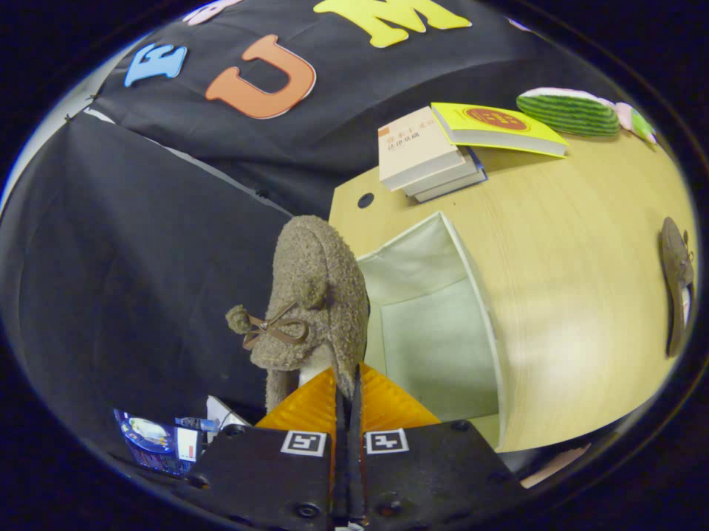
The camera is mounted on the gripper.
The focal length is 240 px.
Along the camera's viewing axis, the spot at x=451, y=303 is 0.38 metres out.
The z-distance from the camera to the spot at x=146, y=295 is 0.63 metres.
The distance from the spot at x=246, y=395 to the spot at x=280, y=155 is 1.14 metres.
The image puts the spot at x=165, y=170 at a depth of 0.65 metres.
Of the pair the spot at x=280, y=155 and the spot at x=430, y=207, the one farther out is the spot at x=280, y=155.
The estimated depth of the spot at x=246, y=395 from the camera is 0.86 metres.
